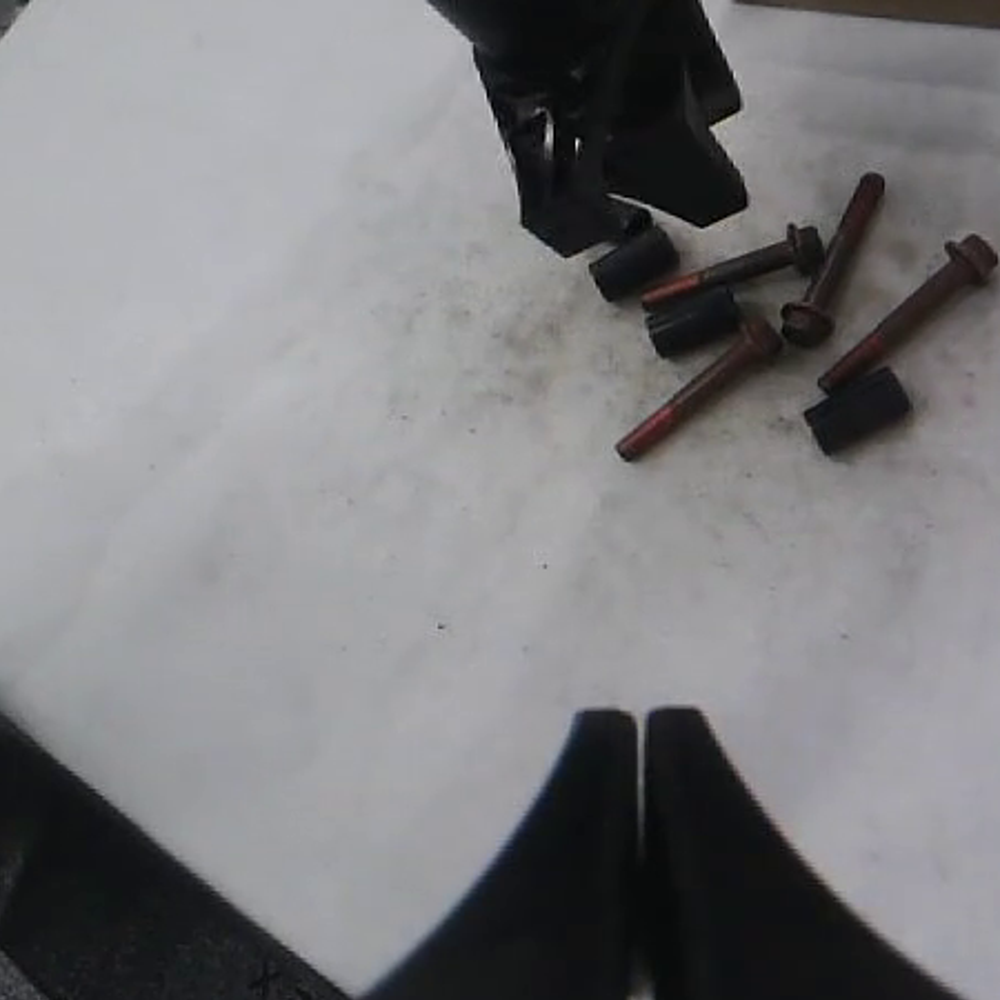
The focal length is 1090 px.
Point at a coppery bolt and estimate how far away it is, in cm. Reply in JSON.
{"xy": [972, 265], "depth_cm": 38.4}
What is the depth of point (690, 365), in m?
0.428
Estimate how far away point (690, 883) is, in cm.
8.2
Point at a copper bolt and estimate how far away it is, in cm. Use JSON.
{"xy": [758, 343], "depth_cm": 40.3}
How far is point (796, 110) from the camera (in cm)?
45.5
